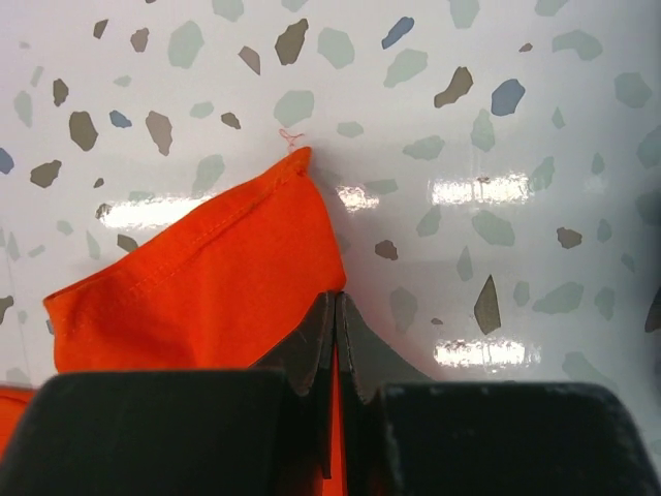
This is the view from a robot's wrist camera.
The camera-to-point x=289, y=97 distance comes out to 0.18 metres.
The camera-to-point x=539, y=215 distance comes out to 0.18 metres.
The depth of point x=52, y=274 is 0.21 metres.
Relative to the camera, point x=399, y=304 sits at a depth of 0.19 metres.
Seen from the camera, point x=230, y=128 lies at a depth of 0.19 metres.
